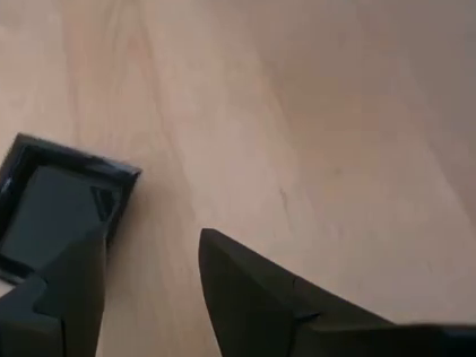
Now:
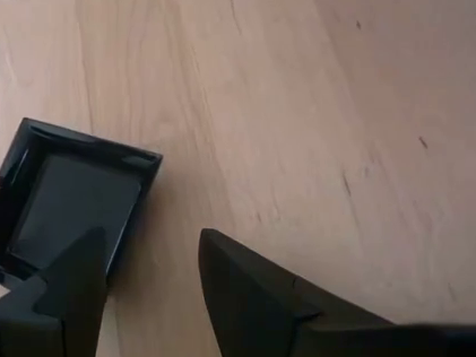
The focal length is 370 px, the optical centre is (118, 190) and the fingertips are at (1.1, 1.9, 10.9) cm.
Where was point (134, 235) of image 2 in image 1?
[115, 238]
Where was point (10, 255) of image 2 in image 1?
[0, 255]
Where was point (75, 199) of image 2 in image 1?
[63, 205]
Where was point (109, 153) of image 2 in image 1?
[94, 166]
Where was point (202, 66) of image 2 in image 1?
[172, 99]
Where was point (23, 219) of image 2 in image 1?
[12, 223]
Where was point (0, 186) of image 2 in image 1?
out of view
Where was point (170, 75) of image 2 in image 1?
[145, 104]
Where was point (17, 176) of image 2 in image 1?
[9, 184]
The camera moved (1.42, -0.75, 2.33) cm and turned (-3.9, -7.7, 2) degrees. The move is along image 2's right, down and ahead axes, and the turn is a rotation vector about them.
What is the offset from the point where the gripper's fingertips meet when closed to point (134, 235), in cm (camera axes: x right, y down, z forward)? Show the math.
In image 1: (115, 238)
Lens distortion: small
Without the rotation = (115, 238) rotated by (3.9, 7.7, -2) degrees = (166, 212)
Disparity in x = 166 - 134 = 32 px
Pixels from centre = 166 - 118 = 48 px
Depth = (focal length * move right - pixels from centre * move ahead) / disparity = (370 * 1.42 - 48 * 2.33) / 32 = (525.4 - 111.84) / 32 = 413.56 / 32 = 12.9 cm
Right of the camera = (x - centre x) * depth / focal length = (134 - 118) * 12.9 / 370 = 0.6 cm
Down from the camera = (y - centre y) * depth / focal length = (235 - 190) * 12.9 / 370 = 1.6 cm
From the fingertips = (right, down, depth) - fingertips = (0.6, 1.6, 12.9) - (1.1, 1.9, 10.9) = (-0.5, -0.3, 2.0) cm
Between the fingers? no
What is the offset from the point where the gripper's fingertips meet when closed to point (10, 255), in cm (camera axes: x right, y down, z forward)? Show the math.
In image 1: (0, 255)
Lens distortion: small
Without the rotation = (0, 255) rotated by (3.9, 7.7, -2) degrees = (55, 231)
Disparity in x = 55 - 10 = 45 px
Pixels from centre = 55 - 118 = -63 px
Depth = (focal length * move right - pixels from centre * move ahead) / disparity = (370 * 1.42 - (-63) * 2.33) / 45 = (525.4 - (-146.79)) / 45 = 672.19 / 45 = 14.9 cm
Right of the camera = (x - centre x) * depth / focal length = (10 - 118) * 14.9 / 370 = -4.3 cm
Down from the camera = (y - centre y) * depth / focal length = (255 - 190) * 14.9 / 370 = 2.6 cm
From the fingertips = (right, down, depth) - fingertips = (-4.3, 2.6, 14.9) - (1.1, 1.9, 10.9) = (-5.4, 0.7, 4.0) cm
Between the fingers? no
